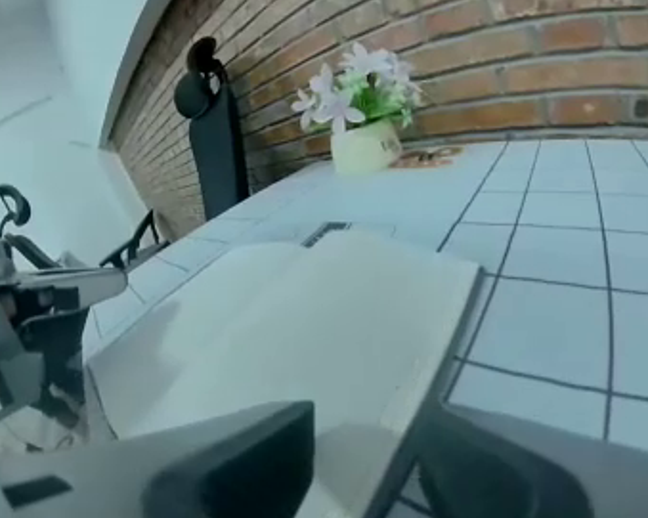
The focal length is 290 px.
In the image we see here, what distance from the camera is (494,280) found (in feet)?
0.532

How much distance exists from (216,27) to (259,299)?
0.968 meters

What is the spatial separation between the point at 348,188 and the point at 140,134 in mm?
1999

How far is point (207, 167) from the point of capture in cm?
86.0

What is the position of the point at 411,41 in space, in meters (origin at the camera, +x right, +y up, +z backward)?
(0.155, 0.413, -0.446)

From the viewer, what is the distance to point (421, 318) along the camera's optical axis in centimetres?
15.6

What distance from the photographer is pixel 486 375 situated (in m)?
0.115

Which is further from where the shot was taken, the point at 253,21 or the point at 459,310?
the point at 253,21

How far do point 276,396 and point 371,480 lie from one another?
74 mm

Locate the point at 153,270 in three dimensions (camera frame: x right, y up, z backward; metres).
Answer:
(-0.283, -0.019, -0.449)

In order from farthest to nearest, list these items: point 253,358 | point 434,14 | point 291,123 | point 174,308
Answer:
1. point 291,123
2. point 434,14
3. point 174,308
4. point 253,358

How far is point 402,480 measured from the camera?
0.094 m

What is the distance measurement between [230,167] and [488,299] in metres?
0.668

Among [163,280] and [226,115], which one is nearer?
[163,280]

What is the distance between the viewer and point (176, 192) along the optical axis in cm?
181.8

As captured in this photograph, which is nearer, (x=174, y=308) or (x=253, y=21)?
(x=174, y=308)

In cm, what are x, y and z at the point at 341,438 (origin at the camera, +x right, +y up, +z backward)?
(0.6, -8.1, -11.6)

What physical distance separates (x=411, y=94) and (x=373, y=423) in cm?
44.5

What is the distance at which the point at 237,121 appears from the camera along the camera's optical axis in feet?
2.044

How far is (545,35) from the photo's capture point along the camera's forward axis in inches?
11.56

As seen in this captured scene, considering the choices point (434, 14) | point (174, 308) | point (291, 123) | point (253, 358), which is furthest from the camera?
point (291, 123)

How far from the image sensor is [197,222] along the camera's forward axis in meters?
1.862

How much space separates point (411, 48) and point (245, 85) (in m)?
0.569
